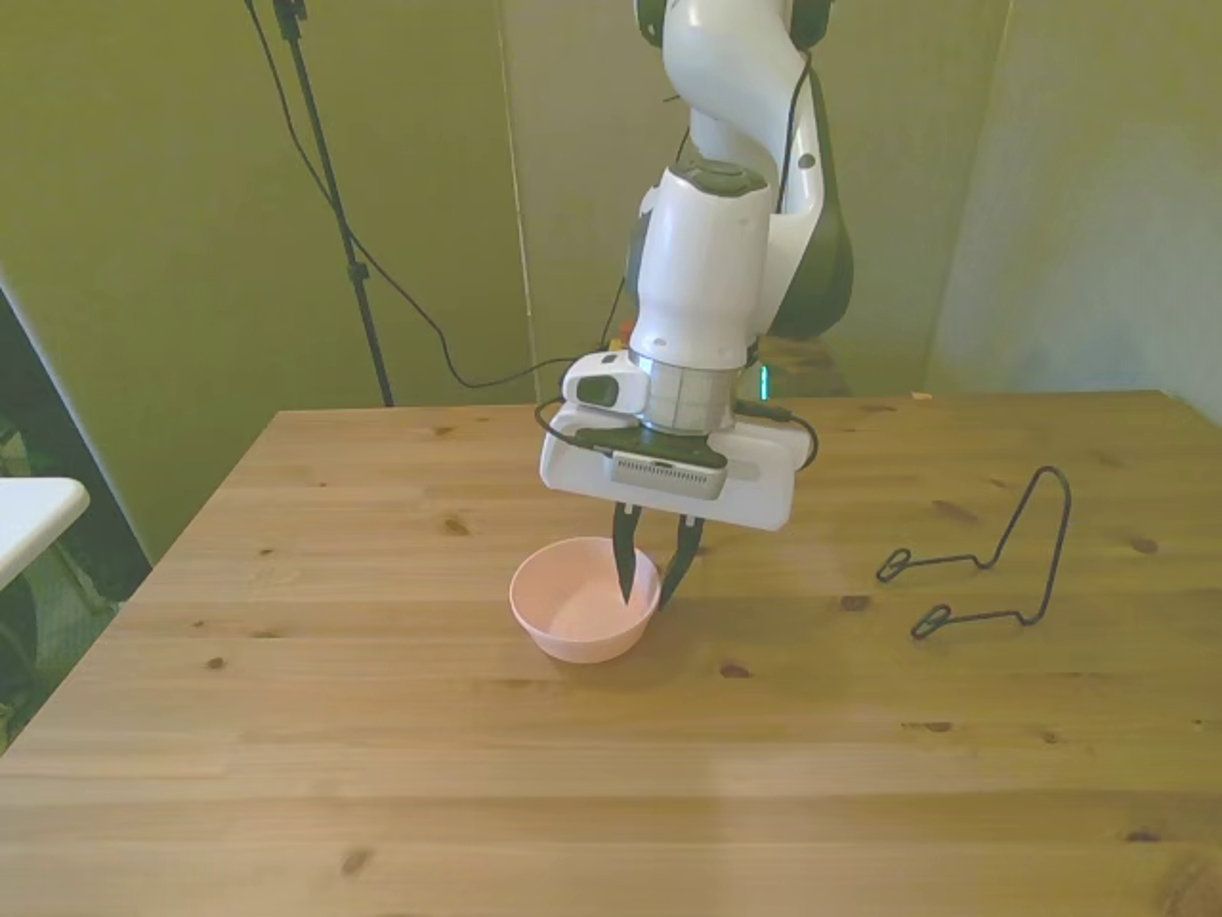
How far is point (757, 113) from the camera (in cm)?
66.2
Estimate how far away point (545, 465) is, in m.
0.595
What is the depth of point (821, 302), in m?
0.579
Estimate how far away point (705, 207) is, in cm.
48.7
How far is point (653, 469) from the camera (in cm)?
58.2
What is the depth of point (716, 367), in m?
0.533
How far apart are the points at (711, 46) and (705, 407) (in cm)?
33.0
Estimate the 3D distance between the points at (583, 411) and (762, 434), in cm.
13.4
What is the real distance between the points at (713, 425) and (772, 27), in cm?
36.1
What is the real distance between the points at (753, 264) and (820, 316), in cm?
10.6
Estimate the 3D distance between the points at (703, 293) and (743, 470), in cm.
14.3
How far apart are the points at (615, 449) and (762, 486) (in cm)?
11.5
